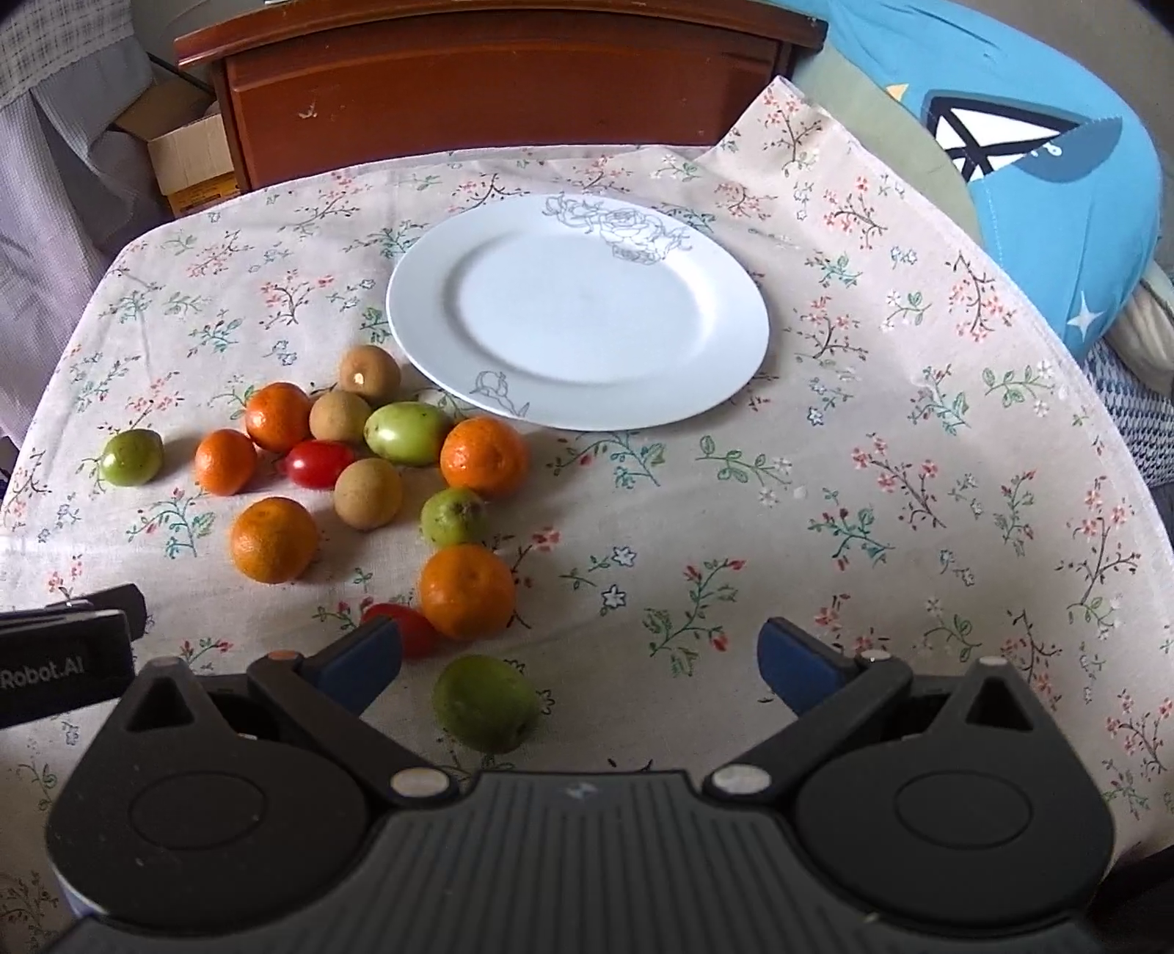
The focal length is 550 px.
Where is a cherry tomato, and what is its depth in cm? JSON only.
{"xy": [417, 637], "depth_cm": 17.1}
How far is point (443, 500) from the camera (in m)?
0.18
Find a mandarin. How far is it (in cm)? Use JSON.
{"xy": [467, 584], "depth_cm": 16.9}
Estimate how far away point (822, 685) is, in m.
0.10
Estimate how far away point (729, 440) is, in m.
0.24
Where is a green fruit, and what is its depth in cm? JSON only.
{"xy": [483, 700], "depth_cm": 14.9}
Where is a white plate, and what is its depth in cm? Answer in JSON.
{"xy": [572, 312], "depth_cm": 27.5}
